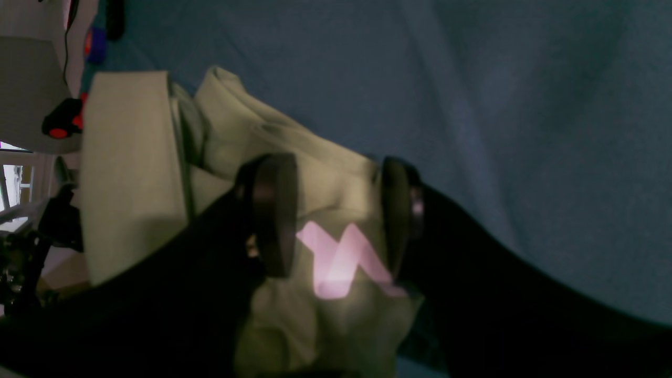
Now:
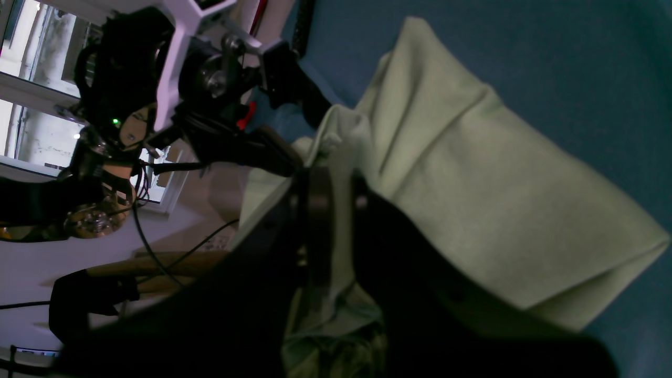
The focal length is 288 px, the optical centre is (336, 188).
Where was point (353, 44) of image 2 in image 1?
[166, 34]
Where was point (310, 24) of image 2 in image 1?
[125, 17]
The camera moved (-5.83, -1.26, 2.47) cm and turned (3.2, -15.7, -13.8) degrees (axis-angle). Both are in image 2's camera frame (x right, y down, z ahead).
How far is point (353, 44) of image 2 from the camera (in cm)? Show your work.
In image 1: (166, 34)
Lens distortion: small
Without the rotation = (166, 34) rotated by (-3.2, 15.7, 13.8) degrees = (295, 44)
Disparity in x = 295 - 353 = -58 px
Pixels from centre = 295 - 336 = -41 px
Depth = (focal length · move right - pixels from centre · move ahead) / disparity = (288 · (-5.83) - (-41) · 2.47) / (-58) = (-1679.04 - (-101.27)) / (-58) = -1577.77 / (-58) = 27.2 cm
